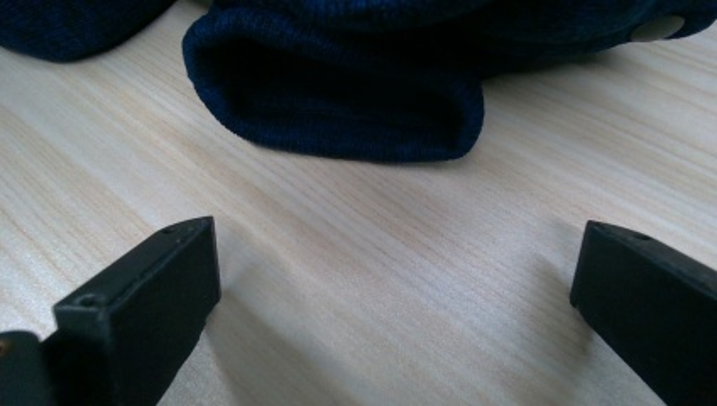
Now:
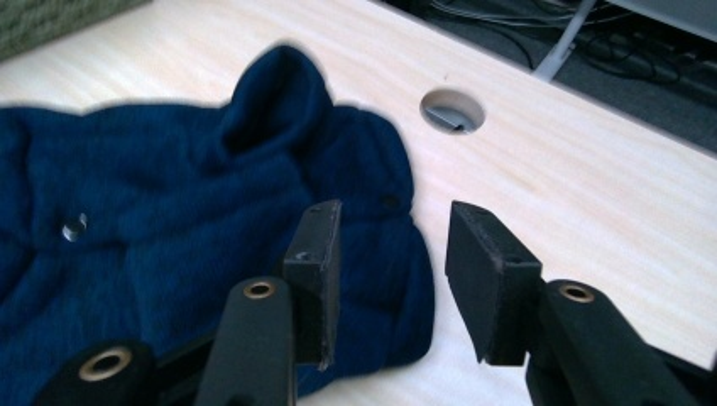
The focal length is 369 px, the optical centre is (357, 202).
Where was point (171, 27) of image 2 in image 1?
out of view
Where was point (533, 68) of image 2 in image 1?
out of view
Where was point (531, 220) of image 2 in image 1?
out of view
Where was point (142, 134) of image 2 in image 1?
out of view
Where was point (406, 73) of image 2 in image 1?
out of view
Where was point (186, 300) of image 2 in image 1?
out of view
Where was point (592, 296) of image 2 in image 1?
on the gripper
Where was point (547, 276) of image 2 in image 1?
out of view
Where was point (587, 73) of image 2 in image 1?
out of view
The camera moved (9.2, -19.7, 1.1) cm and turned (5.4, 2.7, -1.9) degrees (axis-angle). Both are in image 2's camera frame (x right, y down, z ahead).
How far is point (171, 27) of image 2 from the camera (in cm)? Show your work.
Same point in image 1: out of view, so can't triangulate
Depth: about 32.3 cm
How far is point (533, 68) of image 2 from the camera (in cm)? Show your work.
Same point in image 1: out of view, so can't triangulate
Depth: about 147.7 cm
